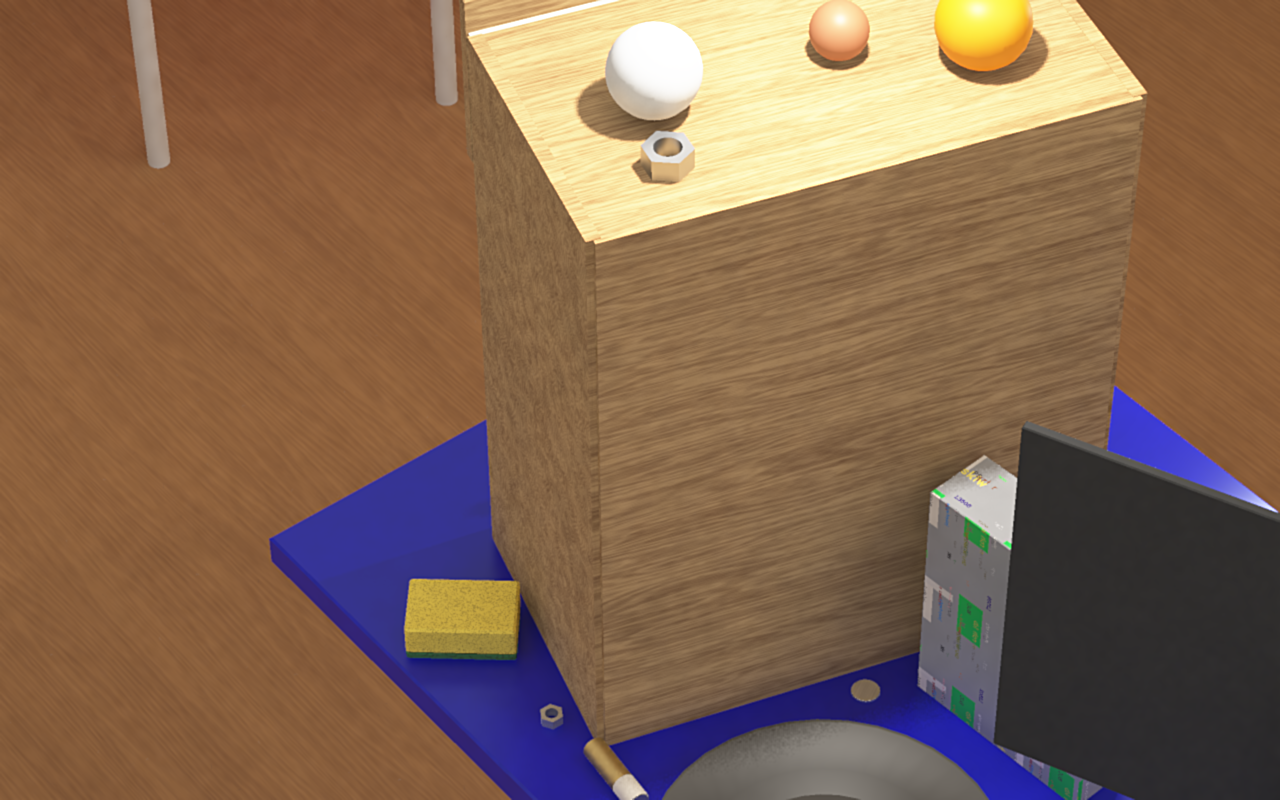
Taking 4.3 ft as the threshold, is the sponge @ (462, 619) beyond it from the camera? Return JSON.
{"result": true}
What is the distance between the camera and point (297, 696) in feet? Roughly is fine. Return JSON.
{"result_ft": 13}
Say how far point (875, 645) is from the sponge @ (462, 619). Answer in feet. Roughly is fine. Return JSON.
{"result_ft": 1}
